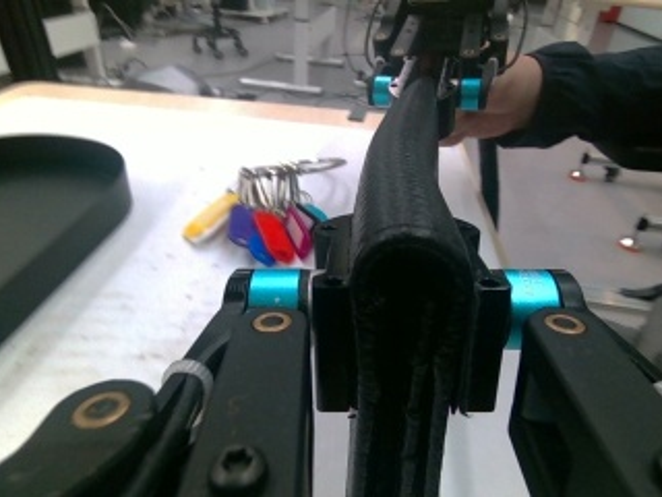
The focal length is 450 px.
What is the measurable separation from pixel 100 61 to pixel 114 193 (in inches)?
104.47

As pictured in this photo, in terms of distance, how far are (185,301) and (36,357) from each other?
0.08 meters

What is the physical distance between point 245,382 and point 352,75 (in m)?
3.17

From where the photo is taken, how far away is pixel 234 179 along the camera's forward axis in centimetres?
39.5

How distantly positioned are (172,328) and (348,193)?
0.19 metres

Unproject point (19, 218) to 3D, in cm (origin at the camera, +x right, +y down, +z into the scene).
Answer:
(-22.1, -2.1, 33.0)

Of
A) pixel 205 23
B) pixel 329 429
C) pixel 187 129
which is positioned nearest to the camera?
pixel 329 429

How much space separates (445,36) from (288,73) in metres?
2.89

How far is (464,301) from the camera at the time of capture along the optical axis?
0.229 ft

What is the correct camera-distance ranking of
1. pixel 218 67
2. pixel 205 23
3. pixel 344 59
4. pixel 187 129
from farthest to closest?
1. pixel 205 23
2. pixel 344 59
3. pixel 218 67
4. pixel 187 129

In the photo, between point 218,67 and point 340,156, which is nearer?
point 340,156

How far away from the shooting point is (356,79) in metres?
2.93

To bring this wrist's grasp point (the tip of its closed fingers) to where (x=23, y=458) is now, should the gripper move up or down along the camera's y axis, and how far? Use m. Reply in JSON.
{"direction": "down", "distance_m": 0.017}

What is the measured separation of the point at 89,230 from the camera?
0.29m

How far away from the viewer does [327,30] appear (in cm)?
299.8

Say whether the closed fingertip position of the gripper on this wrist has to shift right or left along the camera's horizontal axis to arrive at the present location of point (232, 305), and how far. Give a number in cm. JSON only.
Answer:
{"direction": "left", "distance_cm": 3.4}

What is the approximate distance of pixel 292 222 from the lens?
1.019 ft

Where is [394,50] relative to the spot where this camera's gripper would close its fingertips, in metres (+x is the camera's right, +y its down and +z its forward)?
(0.020, -0.117, 0.134)

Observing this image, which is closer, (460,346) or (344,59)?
(460,346)

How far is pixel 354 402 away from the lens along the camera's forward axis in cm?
8.3

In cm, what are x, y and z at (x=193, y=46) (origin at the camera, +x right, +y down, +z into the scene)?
(-98.5, -145.2, 327.2)

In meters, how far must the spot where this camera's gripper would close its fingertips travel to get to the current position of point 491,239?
0.25

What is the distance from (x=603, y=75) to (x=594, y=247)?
53.48 inches

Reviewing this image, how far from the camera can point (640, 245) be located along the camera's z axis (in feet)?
4.97

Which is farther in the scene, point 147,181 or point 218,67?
point 218,67

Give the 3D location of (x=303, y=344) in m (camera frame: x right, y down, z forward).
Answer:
(-0.004, 0.015, 0.069)

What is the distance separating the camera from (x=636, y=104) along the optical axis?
33.5 centimetres
